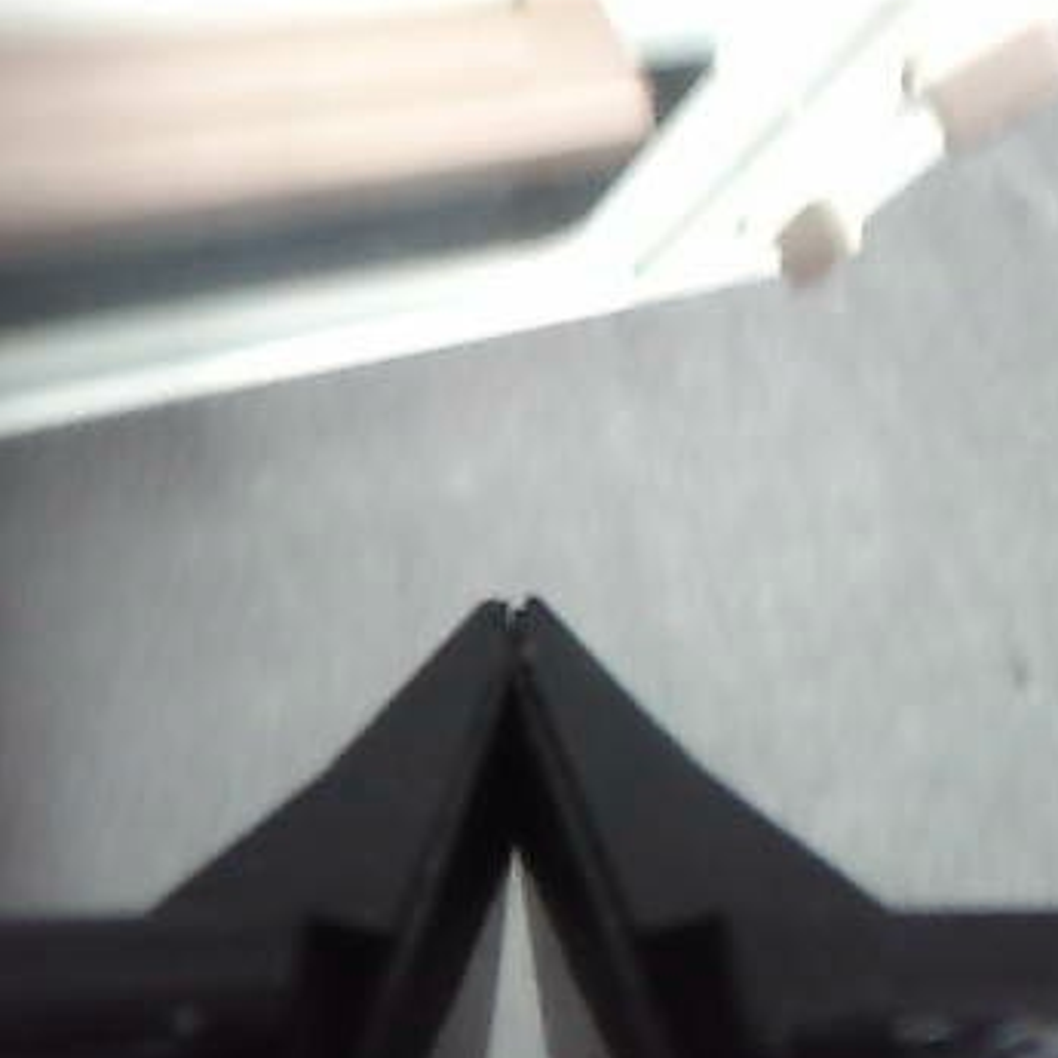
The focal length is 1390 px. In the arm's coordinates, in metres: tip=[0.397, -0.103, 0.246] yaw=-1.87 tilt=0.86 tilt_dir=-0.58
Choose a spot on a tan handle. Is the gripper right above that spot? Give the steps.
Tan handle: pixel (124, 148)
Where the gripper would land: (212, 896)
Offset right in the image ≈ -0.042 m
Offset up in the image ≈ 0.073 m
Image right, in the arm's axes = (cos(yaw), sin(yaw)) = (cos(-1.87), sin(-1.87)) = (-0.295, -0.956)
Image up, in the arm's axes = (-sin(yaw), cos(yaw)) = (0.956, -0.295)
Move = offset right · image right + offset up · image up = -0.042 · (-0.295, -0.956) + 0.073 · (0.956, -0.295) = (0.082, 0.019) m
Goal = tip + move = (0.397, -0.103) + (0.082, 0.019) = (0.479, -0.084) m
Length of the move = √(0.082² + 0.019²) = 0.084 m
Lined up (within 0.02 m)? 0.084 ≥ 0.02, so no
